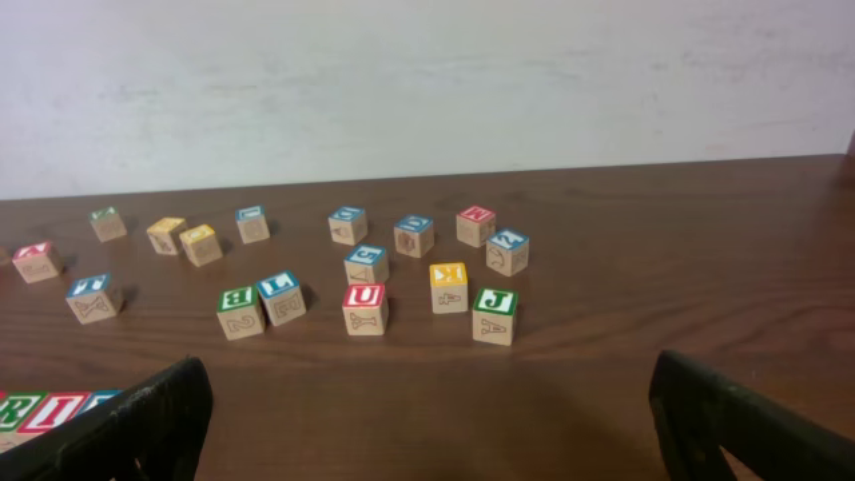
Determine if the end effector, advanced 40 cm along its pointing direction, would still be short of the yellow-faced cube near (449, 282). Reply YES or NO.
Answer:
NO
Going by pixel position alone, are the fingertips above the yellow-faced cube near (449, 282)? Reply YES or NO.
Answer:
NO.
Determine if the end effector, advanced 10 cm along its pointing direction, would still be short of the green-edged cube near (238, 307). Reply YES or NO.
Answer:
YES
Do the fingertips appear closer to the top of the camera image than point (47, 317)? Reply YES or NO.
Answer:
NO.
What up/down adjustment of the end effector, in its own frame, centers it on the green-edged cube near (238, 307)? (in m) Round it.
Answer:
The TCP, moving up or down in the end effector's frame to center on the green-edged cube near (238, 307), needs to go 0.12 m down.
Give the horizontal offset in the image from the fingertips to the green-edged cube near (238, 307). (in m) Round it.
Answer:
Seen from the wrist camera, the green-edged cube near (238, 307) is offset from the fingertips by 0.15 m left.
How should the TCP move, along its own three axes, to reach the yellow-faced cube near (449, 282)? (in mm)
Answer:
The hand-frame displacement from the fingertips to the yellow-faced cube near (449, 282) is 20 mm right, 109 mm down and 235 mm forward.
